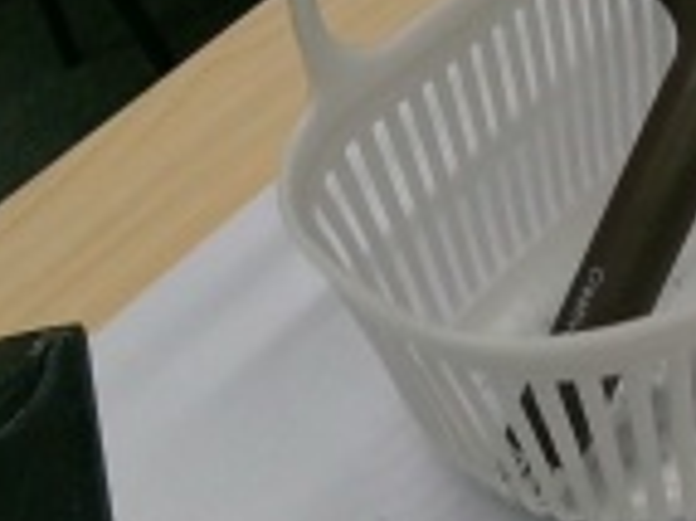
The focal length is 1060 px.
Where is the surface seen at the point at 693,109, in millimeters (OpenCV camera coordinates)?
(70, -31, 209)

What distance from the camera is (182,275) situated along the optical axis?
32.1 cm

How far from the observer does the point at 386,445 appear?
262 millimetres

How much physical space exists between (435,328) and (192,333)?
0.148 meters

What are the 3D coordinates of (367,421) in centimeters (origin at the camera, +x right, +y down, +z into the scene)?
(0.6, 4.1, 26.8)

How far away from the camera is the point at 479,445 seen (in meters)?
0.212

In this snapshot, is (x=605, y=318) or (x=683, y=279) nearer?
(x=605, y=318)

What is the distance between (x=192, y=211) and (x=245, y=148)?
30 mm

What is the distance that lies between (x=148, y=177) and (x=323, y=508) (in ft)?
0.542

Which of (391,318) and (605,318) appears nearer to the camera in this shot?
(391,318)

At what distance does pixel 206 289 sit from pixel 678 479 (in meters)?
0.157

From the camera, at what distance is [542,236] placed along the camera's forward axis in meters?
0.268

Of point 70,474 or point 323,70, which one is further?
point 323,70

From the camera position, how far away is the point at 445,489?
0.249 m

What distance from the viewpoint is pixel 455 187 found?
23.7 cm

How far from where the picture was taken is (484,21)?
22.0cm

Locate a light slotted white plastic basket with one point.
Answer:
[664,289]

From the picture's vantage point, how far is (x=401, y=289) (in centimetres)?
24.0
